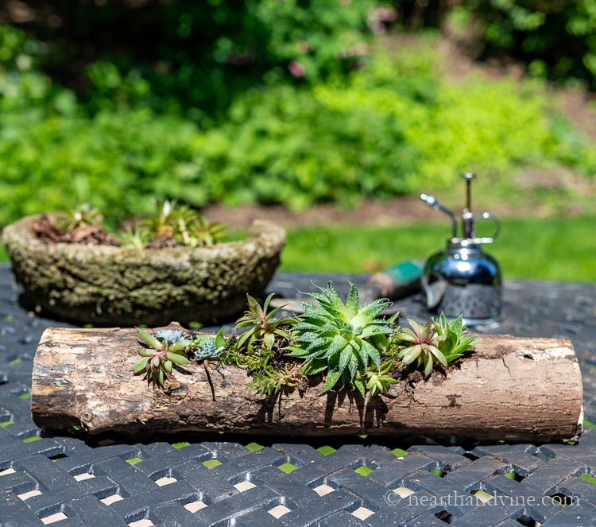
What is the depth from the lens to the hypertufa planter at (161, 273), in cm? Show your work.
Edges: (8, 259), (279, 264)
Physical size across the view ~ 22.0 cm
Size in the image = sqrt((279 - 8)**2 + (264 - 259)**2) = 271 px
Focal length ~ 1680 px
Distance from the camera = focal length * physical size / size in the image = 1680 * 22.0 / 271 = 136.4 cm
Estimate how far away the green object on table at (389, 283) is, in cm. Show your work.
Edges: (361, 297), (423, 273)
Physical size across the view ~ 5.8 cm
Size in the image = sqrt((423 - 361)**2 + (297 - 273)**2) = 66 px
Distance from the camera = focal length * physical size / size in the image = 1680 * 5.8 / 66 = 147.6 cm
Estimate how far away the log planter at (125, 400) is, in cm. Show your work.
Edges: (30, 380), (582, 390)
Physical size across the view ~ 38.4 cm
Size in the image = sqrt((582 - 30)**2 + (390 - 380)**2) = 552 px
Distance from the camera = focal length * physical size / size in the image = 1680 * 38.4 / 552 = 116.9 cm
